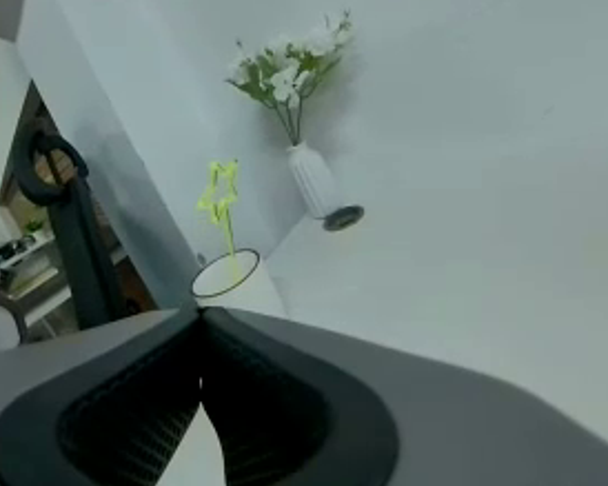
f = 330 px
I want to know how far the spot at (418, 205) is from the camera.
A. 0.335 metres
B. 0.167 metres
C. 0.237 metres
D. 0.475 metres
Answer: D
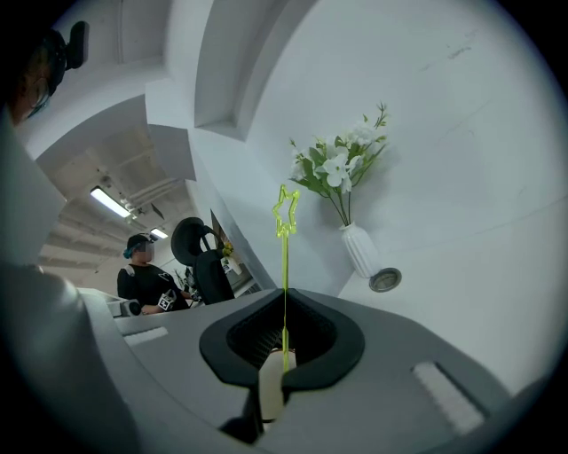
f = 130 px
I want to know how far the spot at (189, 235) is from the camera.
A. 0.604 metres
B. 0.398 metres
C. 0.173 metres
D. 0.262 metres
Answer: B
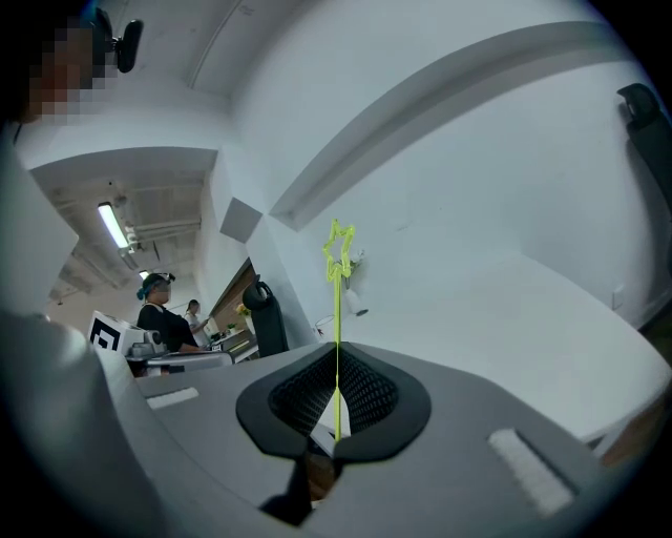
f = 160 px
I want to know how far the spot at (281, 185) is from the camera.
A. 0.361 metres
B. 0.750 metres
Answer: B
